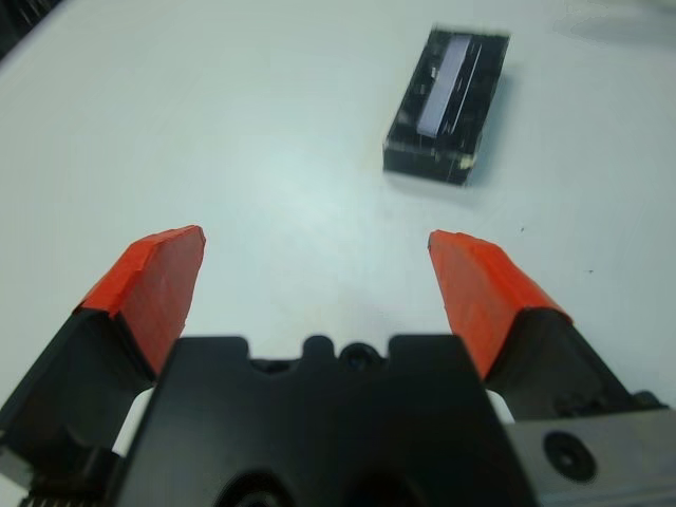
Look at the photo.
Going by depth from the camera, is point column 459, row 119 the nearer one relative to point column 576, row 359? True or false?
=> False
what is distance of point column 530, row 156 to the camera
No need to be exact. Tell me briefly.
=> Point column 530, row 156 sits about 0.22 m away.
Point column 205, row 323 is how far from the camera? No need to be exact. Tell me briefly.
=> Estimated at 0.22 m.
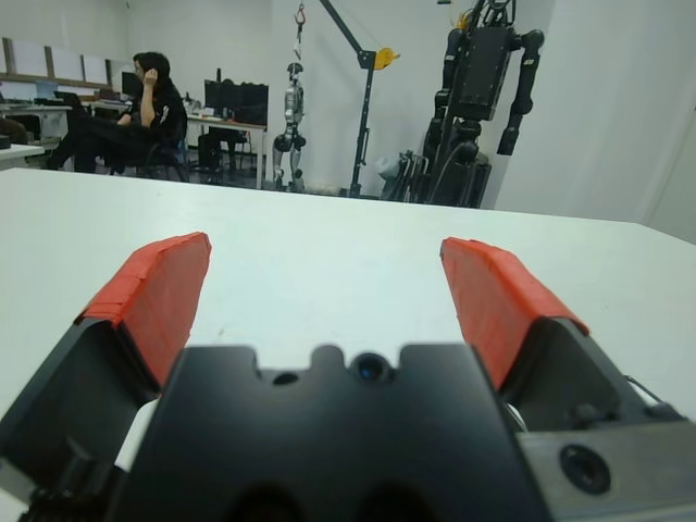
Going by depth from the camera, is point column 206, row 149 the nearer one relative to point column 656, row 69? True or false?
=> False
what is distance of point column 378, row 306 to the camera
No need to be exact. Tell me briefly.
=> Point column 378, row 306 sits about 0.32 m away.
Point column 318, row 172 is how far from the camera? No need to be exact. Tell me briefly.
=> Estimated at 3.32 m.
